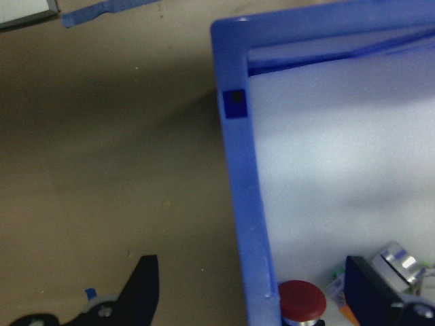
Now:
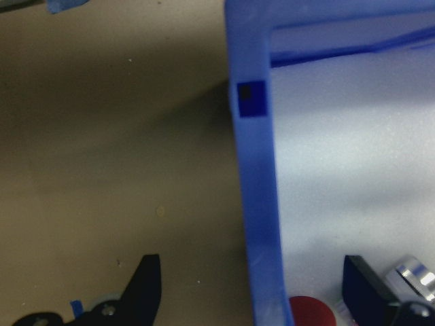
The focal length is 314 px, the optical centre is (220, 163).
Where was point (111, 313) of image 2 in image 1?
on the gripper
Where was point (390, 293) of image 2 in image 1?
on the gripper
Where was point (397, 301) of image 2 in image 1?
on the gripper
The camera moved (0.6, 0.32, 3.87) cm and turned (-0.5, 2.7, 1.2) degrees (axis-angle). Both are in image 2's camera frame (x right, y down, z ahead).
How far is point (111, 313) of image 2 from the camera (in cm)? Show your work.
Match in image 1: it moves with the camera, so can't triangulate
Depth by eye ≈ 10.3 cm
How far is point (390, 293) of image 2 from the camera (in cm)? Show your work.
Match in image 1: it moves with the camera, so can't triangulate
Depth by eye ≈ 11.1 cm
